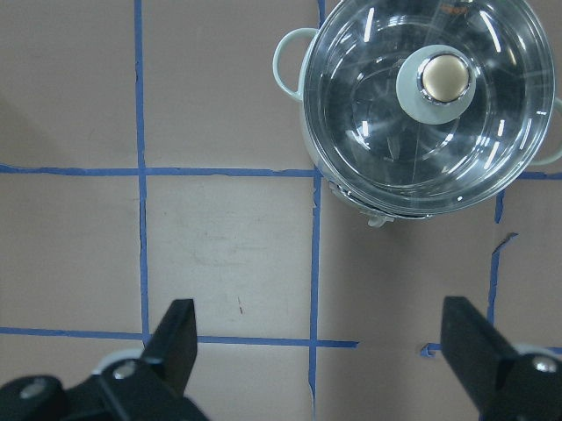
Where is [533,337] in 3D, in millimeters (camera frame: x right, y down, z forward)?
(333, 174, 556)

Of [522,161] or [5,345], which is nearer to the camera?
[522,161]

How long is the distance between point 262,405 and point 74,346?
11.27 inches

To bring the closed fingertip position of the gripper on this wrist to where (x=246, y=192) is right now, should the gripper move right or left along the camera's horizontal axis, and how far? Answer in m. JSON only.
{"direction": "left", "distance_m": 0.068}

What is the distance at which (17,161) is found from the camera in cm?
56.7

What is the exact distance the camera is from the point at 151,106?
548mm

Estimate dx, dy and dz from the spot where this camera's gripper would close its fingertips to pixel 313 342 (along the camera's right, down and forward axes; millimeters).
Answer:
(23, 148, 415)

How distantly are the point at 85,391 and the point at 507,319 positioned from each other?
58.3 centimetres

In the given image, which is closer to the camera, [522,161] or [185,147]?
[522,161]

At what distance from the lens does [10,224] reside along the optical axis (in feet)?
1.90

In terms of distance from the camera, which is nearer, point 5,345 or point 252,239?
point 252,239

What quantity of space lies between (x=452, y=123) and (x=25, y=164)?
56.5 cm

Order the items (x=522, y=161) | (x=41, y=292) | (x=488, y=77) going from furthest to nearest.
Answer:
(x=41, y=292)
(x=488, y=77)
(x=522, y=161)

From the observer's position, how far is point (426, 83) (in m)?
0.34

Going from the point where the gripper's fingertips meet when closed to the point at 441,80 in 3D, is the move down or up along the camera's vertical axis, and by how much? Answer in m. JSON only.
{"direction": "up", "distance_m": 0.145}

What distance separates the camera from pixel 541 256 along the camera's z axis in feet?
1.78

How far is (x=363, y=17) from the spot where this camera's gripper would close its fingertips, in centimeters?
34.1

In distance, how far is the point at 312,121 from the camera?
1.331 ft

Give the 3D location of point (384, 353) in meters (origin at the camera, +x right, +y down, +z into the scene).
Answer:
(0.133, 0.201, 0.570)

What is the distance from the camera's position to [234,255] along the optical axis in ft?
1.86

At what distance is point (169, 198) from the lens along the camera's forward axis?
56.1cm

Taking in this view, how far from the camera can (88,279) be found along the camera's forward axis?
0.58 metres

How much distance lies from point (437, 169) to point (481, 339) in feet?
1.29

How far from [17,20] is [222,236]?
0.40 m

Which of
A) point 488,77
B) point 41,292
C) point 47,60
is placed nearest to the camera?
point 488,77

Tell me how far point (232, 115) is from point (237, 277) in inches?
8.70

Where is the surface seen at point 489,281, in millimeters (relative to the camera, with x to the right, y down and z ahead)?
(270, 98, 551)
